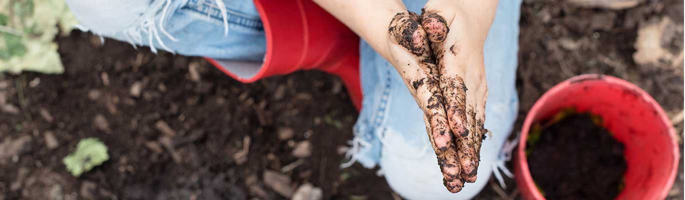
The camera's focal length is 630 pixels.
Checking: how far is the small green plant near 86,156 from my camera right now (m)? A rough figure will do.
It's 0.70 meters away.
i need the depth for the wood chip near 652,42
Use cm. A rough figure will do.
Roughly 69 centimeters from the viewpoint.
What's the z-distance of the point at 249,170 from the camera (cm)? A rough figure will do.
It's roughly 70 centimeters from the lens.
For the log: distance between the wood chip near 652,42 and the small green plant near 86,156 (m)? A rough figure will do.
Roughly 0.63 meters in a straight line.
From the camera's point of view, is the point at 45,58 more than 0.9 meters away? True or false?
false
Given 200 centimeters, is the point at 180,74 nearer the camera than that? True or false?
true
